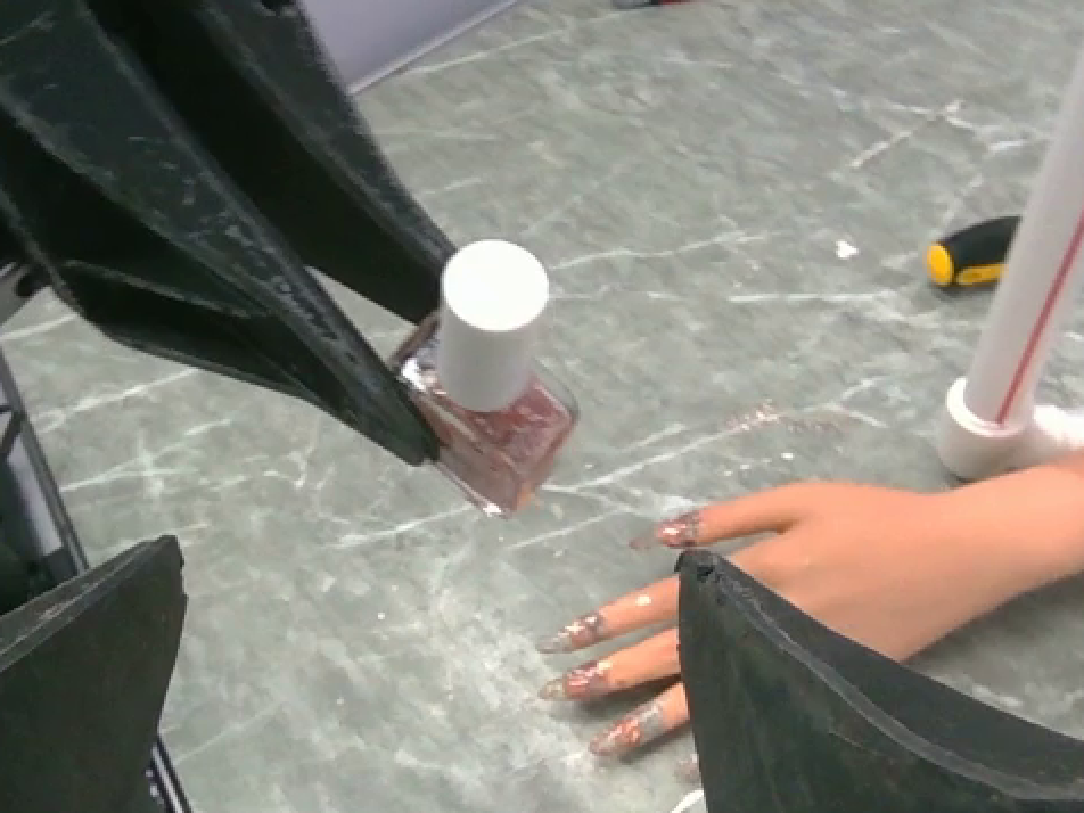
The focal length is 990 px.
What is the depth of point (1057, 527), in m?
0.378
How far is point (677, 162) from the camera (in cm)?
59.9
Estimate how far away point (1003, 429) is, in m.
0.407
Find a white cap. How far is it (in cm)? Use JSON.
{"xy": [495, 274], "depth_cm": 14.9}
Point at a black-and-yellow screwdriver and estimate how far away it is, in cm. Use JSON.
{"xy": [971, 253], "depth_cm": 48.6}
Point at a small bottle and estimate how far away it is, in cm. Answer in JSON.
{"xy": [502, 411], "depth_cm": 17.8}
